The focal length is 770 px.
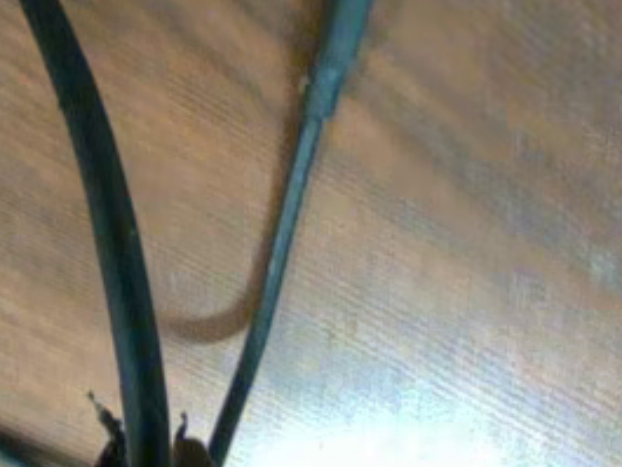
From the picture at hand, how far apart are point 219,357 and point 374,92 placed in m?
0.060

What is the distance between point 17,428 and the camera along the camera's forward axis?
151 millimetres

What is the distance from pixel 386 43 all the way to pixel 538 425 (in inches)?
3.59

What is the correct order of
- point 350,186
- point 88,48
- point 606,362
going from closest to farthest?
1. point 88,48
2. point 350,186
3. point 606,362

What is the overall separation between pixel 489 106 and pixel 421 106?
0.013 metres

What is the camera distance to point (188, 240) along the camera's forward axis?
145 millimetres

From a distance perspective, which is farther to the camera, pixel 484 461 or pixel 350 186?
pixel 484 461

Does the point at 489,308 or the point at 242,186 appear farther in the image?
the point at 489,308

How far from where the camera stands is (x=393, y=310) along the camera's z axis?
160 mm

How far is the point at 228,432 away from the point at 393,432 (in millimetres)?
36

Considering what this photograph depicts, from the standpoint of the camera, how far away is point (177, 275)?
0.147 m

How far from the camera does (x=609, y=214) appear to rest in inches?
6.37

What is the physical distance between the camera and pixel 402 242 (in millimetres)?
155

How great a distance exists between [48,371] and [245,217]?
51 millimetres

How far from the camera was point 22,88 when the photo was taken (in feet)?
0.419

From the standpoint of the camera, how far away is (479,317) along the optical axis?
164 millimetres

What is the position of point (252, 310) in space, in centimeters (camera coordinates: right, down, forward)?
(-1.2, 1.5, 15.3)

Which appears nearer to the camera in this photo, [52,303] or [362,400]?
[52,303]

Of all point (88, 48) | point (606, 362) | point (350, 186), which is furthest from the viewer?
point (606, 362)

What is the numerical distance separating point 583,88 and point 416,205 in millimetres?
37

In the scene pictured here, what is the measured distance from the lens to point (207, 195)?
0.142m

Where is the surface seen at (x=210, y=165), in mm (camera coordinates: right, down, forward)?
(-19, -13, 140)

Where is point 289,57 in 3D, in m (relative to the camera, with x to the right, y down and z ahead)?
(-0.004, -0.031, 0.136)
